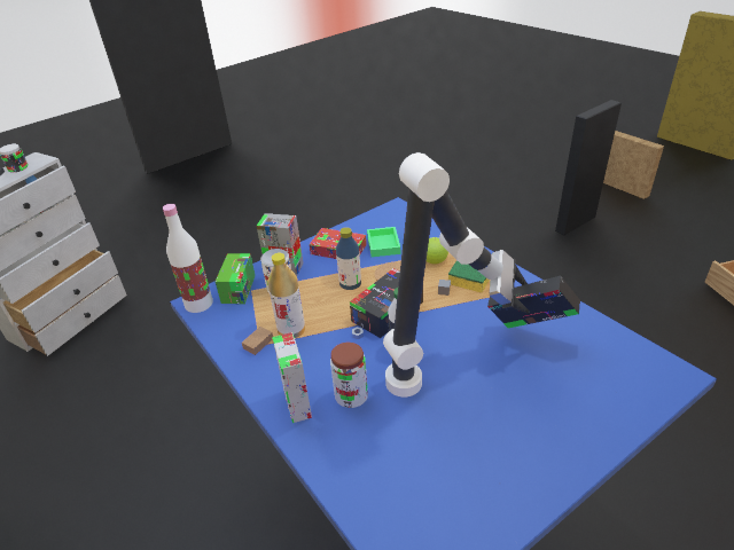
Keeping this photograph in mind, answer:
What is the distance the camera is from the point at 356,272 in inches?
57.81

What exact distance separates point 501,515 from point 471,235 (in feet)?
1.638

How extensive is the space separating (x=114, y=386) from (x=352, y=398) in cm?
157.4

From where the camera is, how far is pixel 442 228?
1.038 metres

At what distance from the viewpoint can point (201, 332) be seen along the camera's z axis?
1395 millimetres

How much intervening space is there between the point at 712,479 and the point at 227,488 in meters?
1.598

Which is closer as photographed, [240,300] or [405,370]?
[405,370]

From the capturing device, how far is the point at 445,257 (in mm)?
1539

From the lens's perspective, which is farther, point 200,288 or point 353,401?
point 200,288

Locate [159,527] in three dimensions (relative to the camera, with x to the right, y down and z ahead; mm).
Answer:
(-686, 838, 1826)

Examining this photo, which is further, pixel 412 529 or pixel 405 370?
pixel 405 370

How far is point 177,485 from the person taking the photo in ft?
6.390

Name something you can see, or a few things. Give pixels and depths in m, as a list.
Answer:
- bottle (186, 264): 1.362 m
- tray (383, 242): 1.659 m
- sponge (467, 277): 1.453 m

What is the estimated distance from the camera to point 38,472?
2.007 m

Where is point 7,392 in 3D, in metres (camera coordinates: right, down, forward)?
(-1.544, 0.506, 2.324)

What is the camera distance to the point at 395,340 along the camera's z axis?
3.740 ft

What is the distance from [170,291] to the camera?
281.6 cm

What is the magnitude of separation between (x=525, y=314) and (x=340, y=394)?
44.6cm
